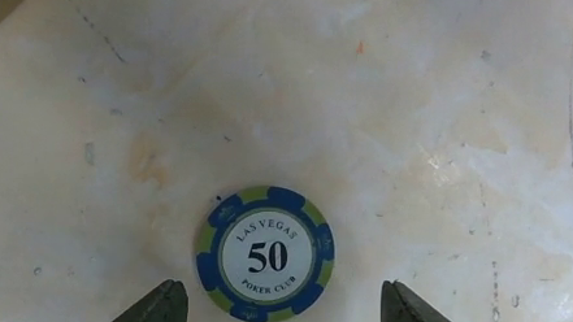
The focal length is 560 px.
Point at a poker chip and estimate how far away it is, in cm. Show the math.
Pixel: (267, 238)
Edges: (196, 254), (333, 254)
Size in pixels = 333 - 196 = 137 px
True size ≈ 4.0 cm
Distance = focal length * true size / size in pixels = 560 * 4.0 / 137 = 16.4 cm
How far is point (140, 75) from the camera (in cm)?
15.1
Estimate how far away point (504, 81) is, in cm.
17.1
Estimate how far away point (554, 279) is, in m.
0.18
